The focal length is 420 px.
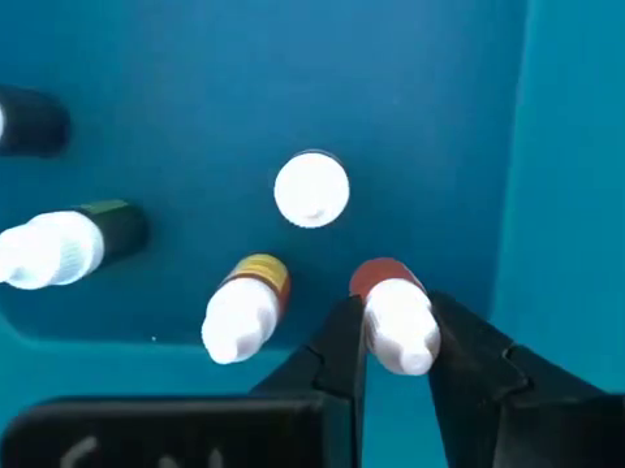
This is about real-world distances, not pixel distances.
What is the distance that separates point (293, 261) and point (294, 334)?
0.025 m

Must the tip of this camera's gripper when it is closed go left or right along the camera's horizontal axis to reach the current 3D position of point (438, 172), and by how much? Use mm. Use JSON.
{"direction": "right", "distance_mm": 20}

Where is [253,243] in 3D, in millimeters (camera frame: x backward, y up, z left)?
(-143, -3, 19)

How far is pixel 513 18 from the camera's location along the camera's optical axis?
126 mm

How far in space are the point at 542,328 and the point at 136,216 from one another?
14.2 centimetres

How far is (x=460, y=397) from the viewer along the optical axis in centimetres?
7.1

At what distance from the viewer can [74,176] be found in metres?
0.143

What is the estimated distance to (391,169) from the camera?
13.5cm

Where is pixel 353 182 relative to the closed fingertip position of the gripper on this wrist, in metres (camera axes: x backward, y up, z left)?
(-0.029, 0.036, 0.008)

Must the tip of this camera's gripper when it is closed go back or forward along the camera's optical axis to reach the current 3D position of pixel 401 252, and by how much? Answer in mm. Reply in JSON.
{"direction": "forward", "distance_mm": 33}

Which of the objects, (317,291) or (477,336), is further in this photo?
(317,291)

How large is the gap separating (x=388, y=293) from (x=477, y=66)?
84 millimetres

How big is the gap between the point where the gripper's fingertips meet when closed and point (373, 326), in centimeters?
2.0

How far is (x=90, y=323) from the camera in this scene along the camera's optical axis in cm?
14.9

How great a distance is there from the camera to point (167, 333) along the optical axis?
0.487ft

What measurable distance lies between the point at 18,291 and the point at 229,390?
7.7 cm

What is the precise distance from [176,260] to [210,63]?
6.5cm

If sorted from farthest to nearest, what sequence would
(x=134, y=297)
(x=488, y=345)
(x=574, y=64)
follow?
(x=134, y=297)
(x=574, y=64)
(x=488, y=345)

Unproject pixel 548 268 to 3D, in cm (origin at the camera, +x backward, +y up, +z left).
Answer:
(-13.5, -1.2, -8.2)

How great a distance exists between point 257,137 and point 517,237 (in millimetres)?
93

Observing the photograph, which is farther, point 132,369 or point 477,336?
point 132,369

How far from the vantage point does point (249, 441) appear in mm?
35

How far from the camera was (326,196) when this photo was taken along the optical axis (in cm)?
10.3

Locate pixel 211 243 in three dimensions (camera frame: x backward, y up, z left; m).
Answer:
(-0.144, -0.003, 0.033)

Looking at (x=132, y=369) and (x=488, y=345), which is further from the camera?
(x=132, y=369)

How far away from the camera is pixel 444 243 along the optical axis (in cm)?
13.9

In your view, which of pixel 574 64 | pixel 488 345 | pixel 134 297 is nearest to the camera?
pixel 488 345
